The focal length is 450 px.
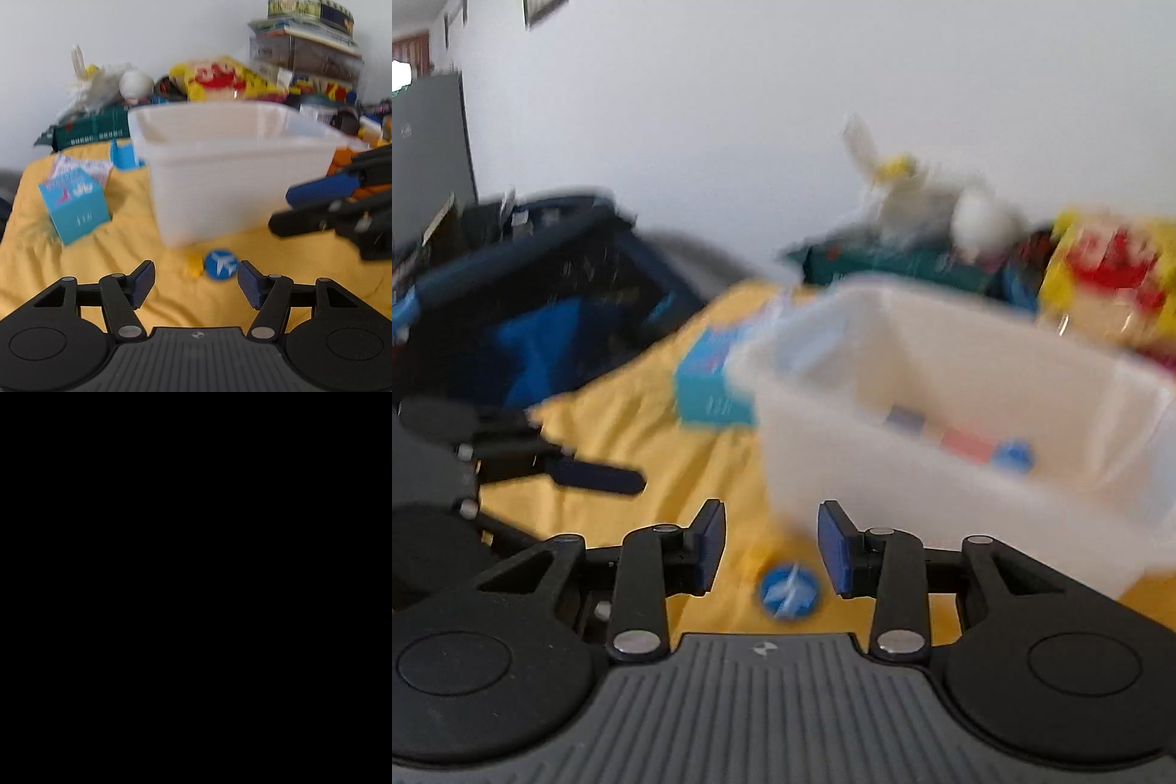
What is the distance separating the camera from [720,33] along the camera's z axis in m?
0.662

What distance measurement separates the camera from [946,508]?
20.4 cm

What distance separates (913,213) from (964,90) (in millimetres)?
223

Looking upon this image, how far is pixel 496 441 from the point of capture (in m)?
0.195

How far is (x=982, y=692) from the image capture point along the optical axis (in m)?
0.041

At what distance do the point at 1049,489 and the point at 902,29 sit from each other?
70.0cm

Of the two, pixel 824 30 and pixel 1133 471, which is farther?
pixel 824 30

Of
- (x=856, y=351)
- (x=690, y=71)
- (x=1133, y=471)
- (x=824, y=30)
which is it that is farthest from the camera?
(x=690, y=71)

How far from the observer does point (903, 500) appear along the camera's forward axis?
22.0 centimetres

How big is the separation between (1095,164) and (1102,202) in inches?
2.21

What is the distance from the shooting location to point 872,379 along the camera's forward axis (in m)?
0.376

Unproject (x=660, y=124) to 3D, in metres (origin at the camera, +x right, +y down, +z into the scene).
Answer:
(-0.273, -0.608, 0.861)

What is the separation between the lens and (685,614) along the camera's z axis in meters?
0.259

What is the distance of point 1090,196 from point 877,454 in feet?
1.845

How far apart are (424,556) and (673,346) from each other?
0.423m

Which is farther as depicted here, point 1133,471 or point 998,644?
point 1133,471

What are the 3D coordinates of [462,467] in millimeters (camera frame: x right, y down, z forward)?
(-142, 32, 160)

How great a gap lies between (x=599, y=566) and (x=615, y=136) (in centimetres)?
117.2

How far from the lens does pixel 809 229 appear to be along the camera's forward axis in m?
0.824

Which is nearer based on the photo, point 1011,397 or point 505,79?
point 1011,397

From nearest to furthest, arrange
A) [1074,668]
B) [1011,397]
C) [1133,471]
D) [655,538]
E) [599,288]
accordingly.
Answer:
[1074,668]
[655,538]
[1133,471]
[1011,397]
[599,288]

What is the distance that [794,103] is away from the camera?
2.259ft

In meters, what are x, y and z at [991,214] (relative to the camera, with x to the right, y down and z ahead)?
(0.273, -0.234, 0.514)
